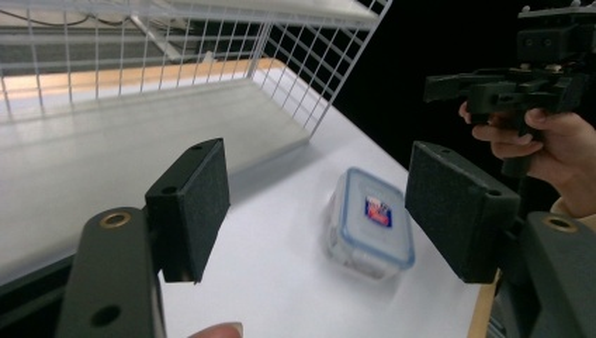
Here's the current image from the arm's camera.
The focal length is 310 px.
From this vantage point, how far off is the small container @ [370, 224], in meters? 0.331 meters
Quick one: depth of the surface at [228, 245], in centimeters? 30.1 centimeters
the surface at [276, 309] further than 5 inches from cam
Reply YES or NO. YES
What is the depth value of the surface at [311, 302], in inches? 11.7 inches
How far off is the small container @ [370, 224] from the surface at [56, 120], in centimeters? 33.6 centimeters
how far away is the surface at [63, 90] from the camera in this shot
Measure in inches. 12.9 inches
